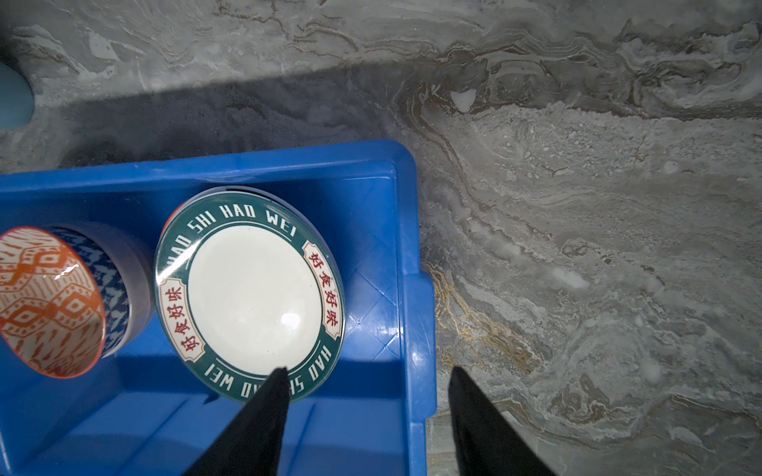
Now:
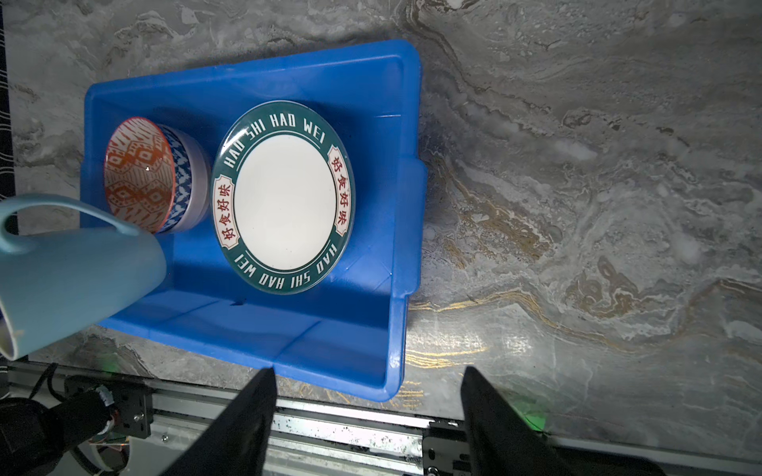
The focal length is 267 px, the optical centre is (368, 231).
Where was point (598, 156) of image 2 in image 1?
[590, 286]
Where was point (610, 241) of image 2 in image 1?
[592, 361]
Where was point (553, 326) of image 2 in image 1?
[538, 430]
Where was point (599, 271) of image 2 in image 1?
[580, 386]
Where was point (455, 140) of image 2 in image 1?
[456, 255]
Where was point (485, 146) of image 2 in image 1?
[487, 264]
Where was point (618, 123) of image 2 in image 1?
[610, 257]
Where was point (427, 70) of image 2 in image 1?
[429, 176]
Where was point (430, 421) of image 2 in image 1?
out of view
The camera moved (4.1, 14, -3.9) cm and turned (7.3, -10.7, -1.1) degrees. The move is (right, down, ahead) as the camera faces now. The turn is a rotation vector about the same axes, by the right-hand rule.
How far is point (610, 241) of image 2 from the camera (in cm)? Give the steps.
Match in image 1: (592, 361)
Lens distortion: small
Corrected for the turn = (592, 361) rotated by (-7.3, 10.7, 1.1) degrees = (718, 448)
Disparity in y = 448 − 241 = 207 px
Pixels from centre = 448 − 231 = 217 px
Depth = (focal length × move down − pixels from centre × move ahead) / disparity = (267 × 14 − 217 × (-3.9)) / 207 = (3738 − (-846.3)) / 207 = 4584.3 / 207 = 22.1 cm
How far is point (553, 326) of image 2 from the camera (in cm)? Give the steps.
Match in image 1: (538, 430)
Lens distortion: small, but non-square pixels can throw off triangulation
Estimated depth ≈ 24.5 cm
